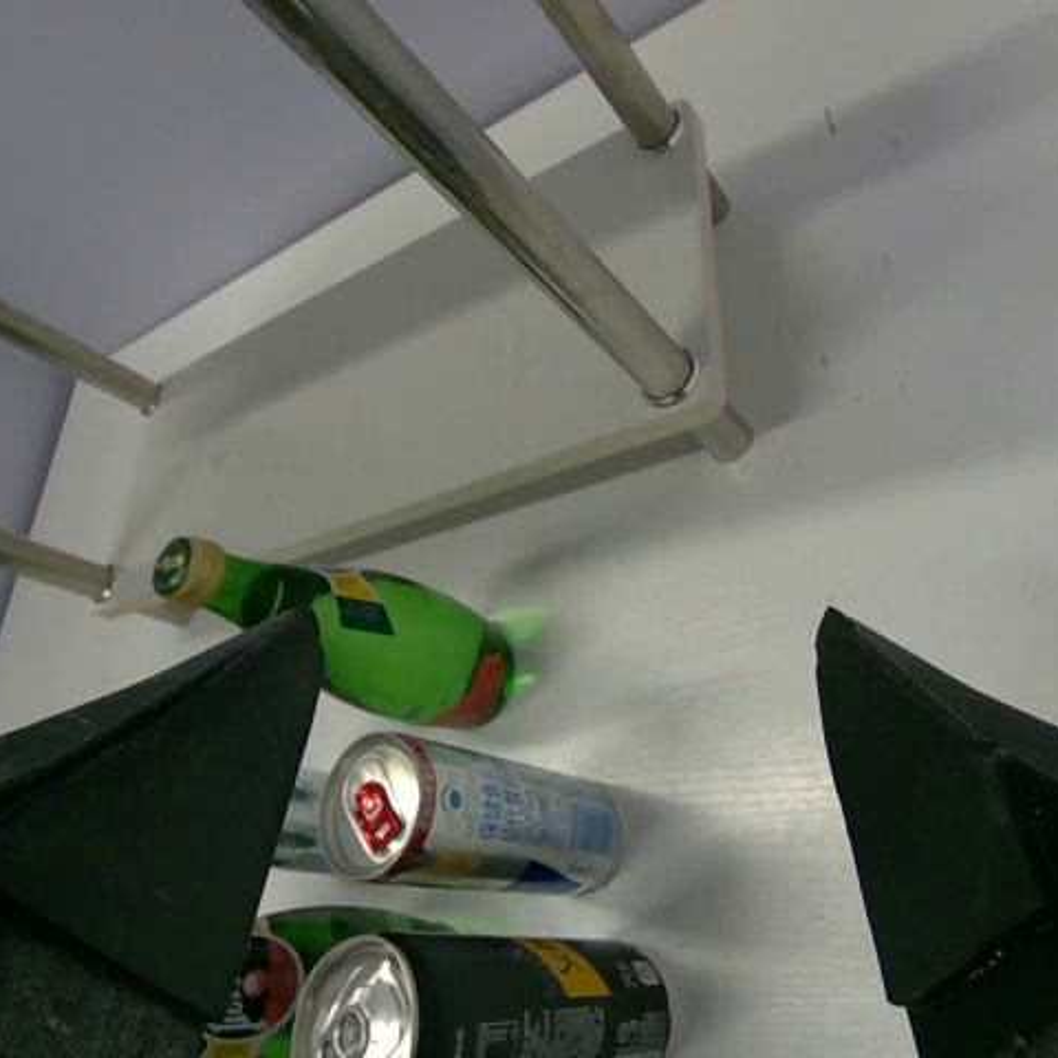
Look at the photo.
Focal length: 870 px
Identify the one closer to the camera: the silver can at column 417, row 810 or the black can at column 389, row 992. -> The black can.
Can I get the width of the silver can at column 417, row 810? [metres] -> 0.049 metres.
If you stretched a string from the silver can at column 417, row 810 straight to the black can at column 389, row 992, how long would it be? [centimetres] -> 5.9 centimetres.
